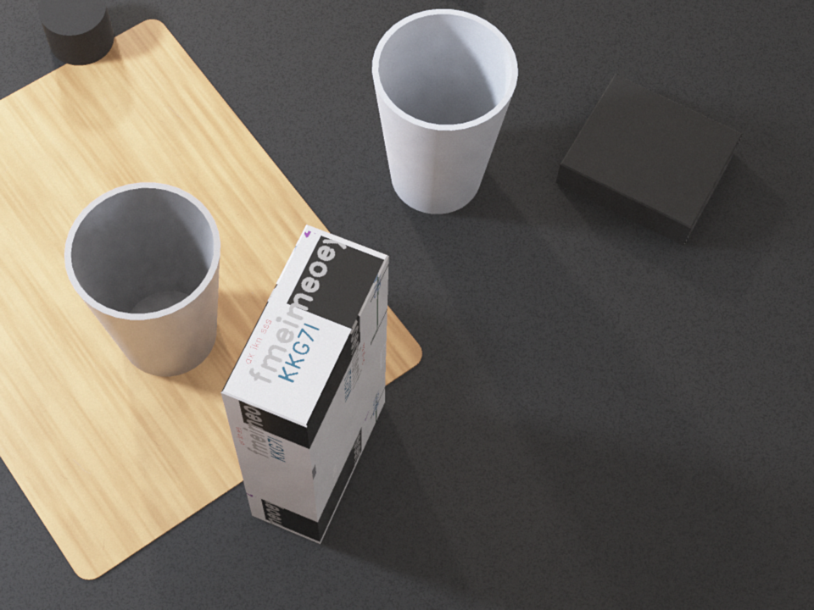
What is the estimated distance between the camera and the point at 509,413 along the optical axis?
748 millimetres

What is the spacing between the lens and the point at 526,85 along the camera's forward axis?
837 millimetres

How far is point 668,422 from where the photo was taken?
2.455 feet

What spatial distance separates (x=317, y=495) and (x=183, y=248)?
160 millimetres

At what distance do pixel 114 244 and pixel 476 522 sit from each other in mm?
231

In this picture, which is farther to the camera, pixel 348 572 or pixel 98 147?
pixel 98 147

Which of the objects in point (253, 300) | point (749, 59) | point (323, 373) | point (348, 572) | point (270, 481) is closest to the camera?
point (323, 373)

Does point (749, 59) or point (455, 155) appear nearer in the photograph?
point (455, 155)

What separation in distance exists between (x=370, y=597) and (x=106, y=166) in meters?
0.29

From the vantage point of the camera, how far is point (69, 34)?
2.648 feet

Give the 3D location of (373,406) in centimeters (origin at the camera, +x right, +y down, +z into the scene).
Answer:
(-1.7, 5.1, 71.3)

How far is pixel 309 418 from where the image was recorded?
0.56 m

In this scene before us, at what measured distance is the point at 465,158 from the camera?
73.5 cm

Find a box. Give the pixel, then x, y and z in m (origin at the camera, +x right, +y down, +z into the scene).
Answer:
(310, 382), at (-0.039, 0.031, 0.569)

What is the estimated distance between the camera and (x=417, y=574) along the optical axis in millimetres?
710

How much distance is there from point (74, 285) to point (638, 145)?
32.4 centimetres

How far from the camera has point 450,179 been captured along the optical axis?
2.476ft

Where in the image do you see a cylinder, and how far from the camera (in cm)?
(77, 30), 80.9 cm

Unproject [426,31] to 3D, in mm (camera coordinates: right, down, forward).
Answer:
(10, -142, 738)
